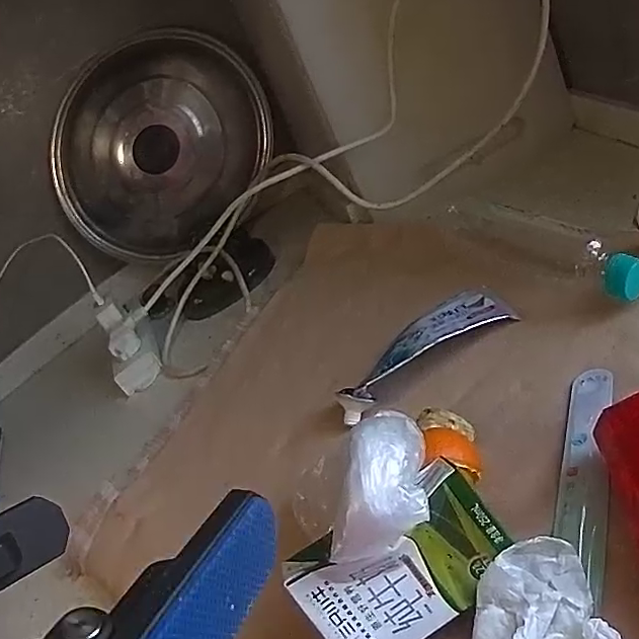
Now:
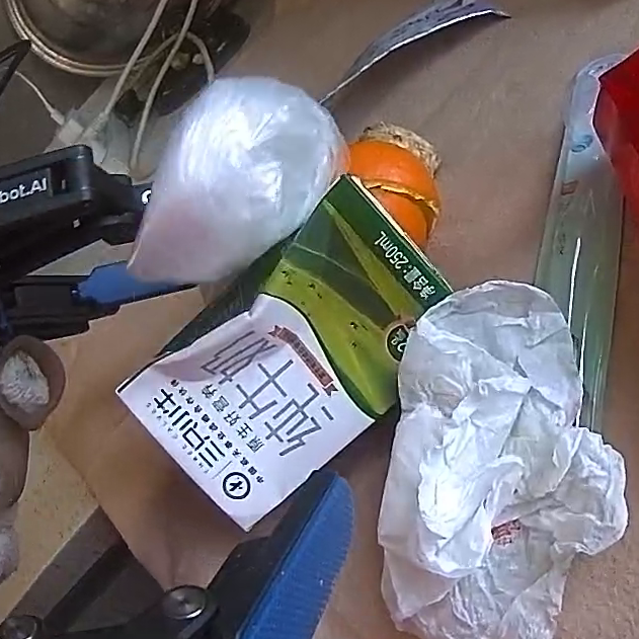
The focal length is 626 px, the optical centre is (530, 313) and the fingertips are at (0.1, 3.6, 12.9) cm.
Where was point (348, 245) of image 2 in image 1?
[454, 510]
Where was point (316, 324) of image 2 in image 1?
[425, 554]
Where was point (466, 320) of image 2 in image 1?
[521, 558]
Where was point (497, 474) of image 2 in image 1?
out of view
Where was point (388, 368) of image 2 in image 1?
[469, 583]
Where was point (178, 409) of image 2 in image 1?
[327, 600]
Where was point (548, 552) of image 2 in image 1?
out of view
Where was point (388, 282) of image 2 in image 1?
[475, 532]
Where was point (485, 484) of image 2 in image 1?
out of view
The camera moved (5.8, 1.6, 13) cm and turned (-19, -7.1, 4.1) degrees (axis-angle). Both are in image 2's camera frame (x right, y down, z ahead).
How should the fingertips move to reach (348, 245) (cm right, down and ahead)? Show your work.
Same point in image 1: (454, 510)
Lens distortion: small
Corrected for the turn = (454, 510) rotated by (19, 7.1, -4.1) degrees = (541, 298)
Disparity in x = 541 - 348 = 193 px
Pixels from centre = 541 - 530 = 11 px
Depth = (focal length * move right - pixels from centre * move ahead) / disparity = (626 * 5.8 - 11 * 13) / 193 = (3630.8 - 143) / 193 = 3487.8 / 193 = 18.1 cm
Right of the camera = (x - centre x) * depth / focal length = (348 - 530) * 18.1 / 626 = -5.3 cm
Down from the camera = (y - centre y) * depth / focal length = (245 - 313) * 18.1 / 626 = -2.0 cm
From the fingertips = (right, down, depth) - fingertips = (-5.3, -2.0, 18.1) - (0.1, 3.6, 12.9) = (-5.4, -5.6, 5.2) cm
Is that point where the fingertips would close? no
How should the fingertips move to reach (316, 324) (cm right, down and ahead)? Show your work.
Same point in image 1: (425, 554)
Lens distortion: significant, but it mostly cancels in the depth
Corrected for the turn = (425, 554) rotated by (19, 7.1, -4.1) degrees = (517, 338)
Disparity in x = 517 - 316 = 201 px
Pixels from centre = 517 - 530 = -13 px
Depth = (focal length * move right - pixels from centre * move ahead) / disparity = (626 * 5.8 - (-13) * 13) / 201 = (3630.8 - (-169)) / 201 = 3799.8 / 201 = 18.9 cm
Right of the camera: about -6.7 cm
Down from the camera: about 0.3 cm
From the fingertips = (right, down, depth) - fingertips = (-6.7, 0.3, 18.9) - (0.1, 3.6, 12.9) = (-6.8, -3.3, 6.0) cm
Is that point where the fingertips would close? no
